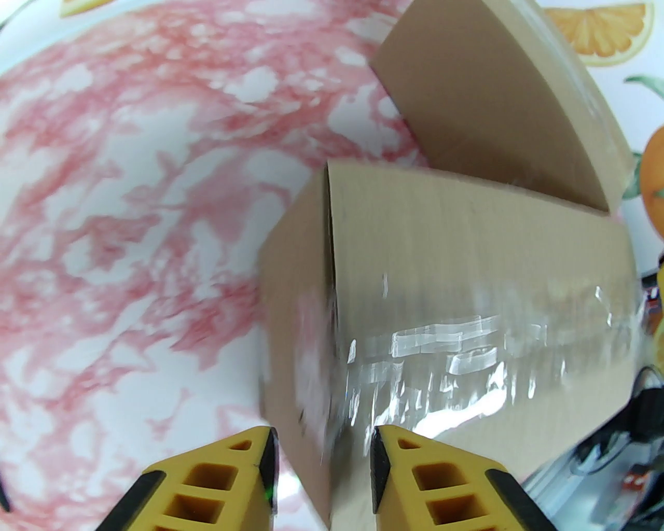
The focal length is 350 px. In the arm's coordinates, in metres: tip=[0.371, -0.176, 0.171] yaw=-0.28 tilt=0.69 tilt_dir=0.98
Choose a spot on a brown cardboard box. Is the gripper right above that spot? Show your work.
Brown cardboard box: pixel (411, 249)
Spot straight below the gripper: (249, 368)
Offset right in the picture ≈ 0.034 m
Offset up in the picture ≈ 0.055 m
Picture right, in the arm's axes = (cos(yaw), sin(yaw)) = (cos(-0.28), sin(-0.28)) = (0.961, -0.276)
Picture up, in the arm's axes = (-sin(yaw), cos(yaw)) = (0.276, 0.961)
Move = offset right · picture right + offset up · picture up = 0.034 · (0.961, -0.276) + 0.055 · (0.276, 0.961) = (0.048, 0.043) m
New position = tip + move = (0.371, -0.176) + (0.048, 0.043) = (0.419, -0.133) m
Length of the move = √(0.048² + 0.043²) = 0.064 m
Lined up (within 0.02 m)? 0.064 ≥ 0.02, so no
